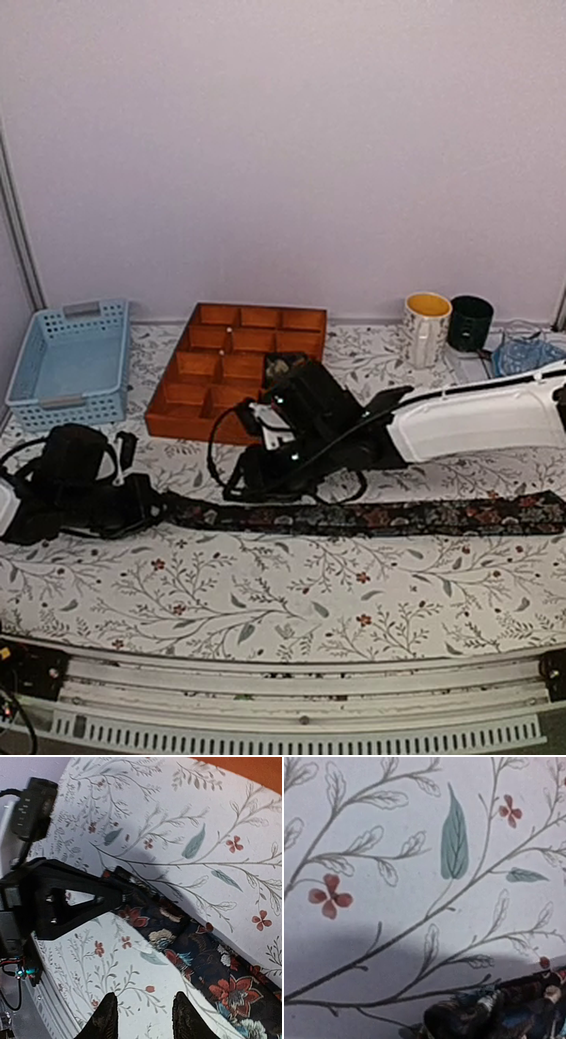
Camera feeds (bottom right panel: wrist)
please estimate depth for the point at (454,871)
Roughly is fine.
13cm
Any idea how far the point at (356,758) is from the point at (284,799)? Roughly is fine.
3cm
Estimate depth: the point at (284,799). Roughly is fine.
9cm
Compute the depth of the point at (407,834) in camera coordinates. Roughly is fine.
12cm
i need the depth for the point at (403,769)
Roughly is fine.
12cm
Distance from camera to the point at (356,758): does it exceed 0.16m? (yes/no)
no
